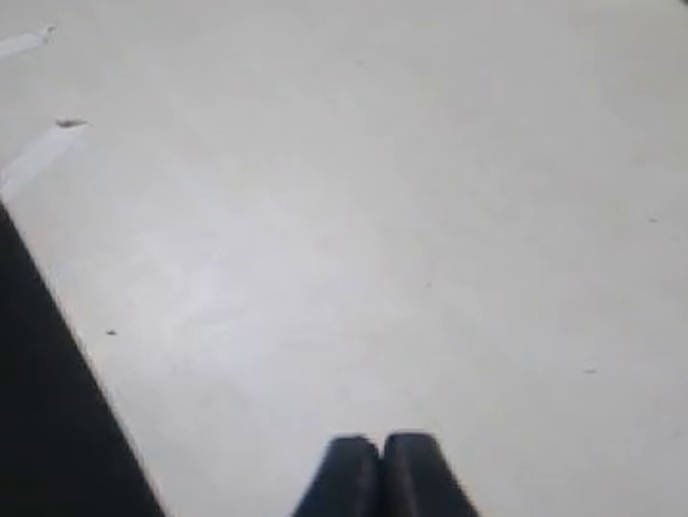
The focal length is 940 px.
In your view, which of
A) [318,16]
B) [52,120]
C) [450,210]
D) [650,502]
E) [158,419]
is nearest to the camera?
[650,502]

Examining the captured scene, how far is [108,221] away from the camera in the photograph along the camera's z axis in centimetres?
44.9

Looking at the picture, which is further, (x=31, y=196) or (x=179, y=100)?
(x=179, y=100)

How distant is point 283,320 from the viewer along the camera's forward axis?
39.5 centimetres

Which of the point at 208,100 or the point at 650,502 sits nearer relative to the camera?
the point at 650,502

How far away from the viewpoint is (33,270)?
42.7 centimetres

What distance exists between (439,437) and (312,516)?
0.26 m

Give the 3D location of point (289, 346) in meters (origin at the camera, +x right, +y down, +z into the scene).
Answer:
(-0.022, 0.036, 0.384)

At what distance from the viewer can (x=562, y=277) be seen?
40.0 centimetres

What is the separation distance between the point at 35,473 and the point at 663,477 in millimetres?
221

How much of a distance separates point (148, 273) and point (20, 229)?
0.241ft

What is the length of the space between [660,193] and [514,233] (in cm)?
7.4

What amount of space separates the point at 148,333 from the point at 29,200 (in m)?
0.12

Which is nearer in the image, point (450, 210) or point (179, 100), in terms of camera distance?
point (450, 210)

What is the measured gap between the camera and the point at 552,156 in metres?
0.46

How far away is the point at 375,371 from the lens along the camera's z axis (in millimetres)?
371

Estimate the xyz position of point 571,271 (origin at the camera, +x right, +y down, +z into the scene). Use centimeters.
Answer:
(9.7, 0.6, 40.1)

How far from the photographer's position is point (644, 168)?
450 millimetres

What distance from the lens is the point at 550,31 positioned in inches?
21.66

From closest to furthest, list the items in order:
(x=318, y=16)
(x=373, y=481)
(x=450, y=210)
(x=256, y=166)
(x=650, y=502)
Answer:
1. (x=373, y=481)
2. (x=650, y=502)
3. (x=450, y=210)
4. (x=256, y=166)
5. (x=318, y=16)

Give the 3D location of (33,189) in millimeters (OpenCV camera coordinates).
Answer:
(-151, -34, 471)

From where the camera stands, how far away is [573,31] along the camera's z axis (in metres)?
0.55

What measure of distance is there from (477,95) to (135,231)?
0.20 meters
